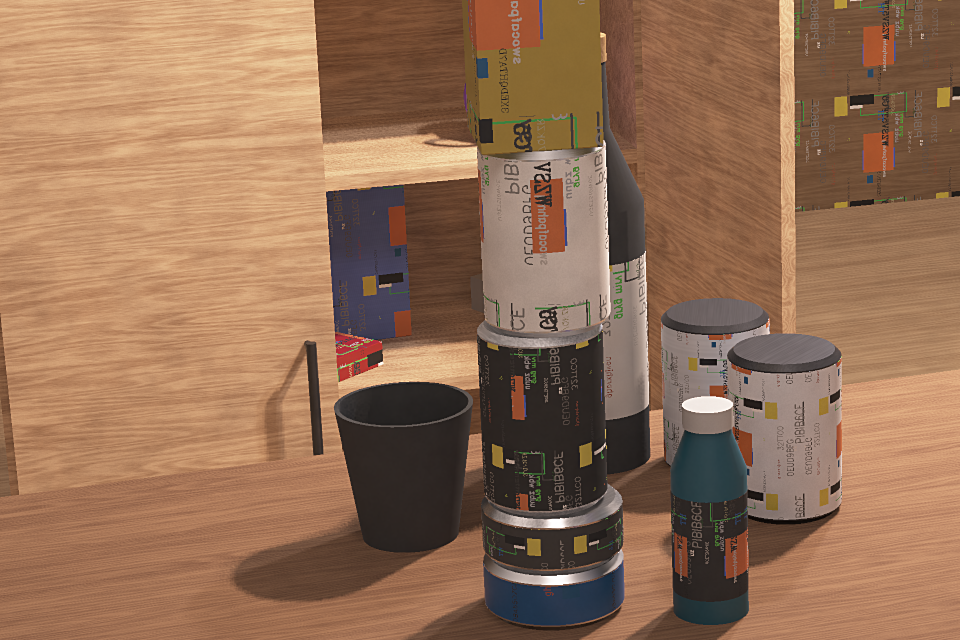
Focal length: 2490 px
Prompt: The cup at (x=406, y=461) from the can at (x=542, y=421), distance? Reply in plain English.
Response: Just about 0.5 feet.

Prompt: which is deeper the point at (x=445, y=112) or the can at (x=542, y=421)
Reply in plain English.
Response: The point at (x=445, y=112), I'd say.

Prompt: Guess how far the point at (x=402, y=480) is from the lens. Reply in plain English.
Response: Somewhere near 5.2 feet.

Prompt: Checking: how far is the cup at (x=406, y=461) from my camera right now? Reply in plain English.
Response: The depth is 5.2 feet.

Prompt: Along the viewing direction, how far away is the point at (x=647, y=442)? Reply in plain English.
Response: The depth is 5.7 feet.

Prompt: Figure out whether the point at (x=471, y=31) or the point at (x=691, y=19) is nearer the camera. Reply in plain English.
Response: Closer: the point at (x=471, y=31)

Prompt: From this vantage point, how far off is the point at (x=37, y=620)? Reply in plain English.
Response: Approximately 5.0 feet.

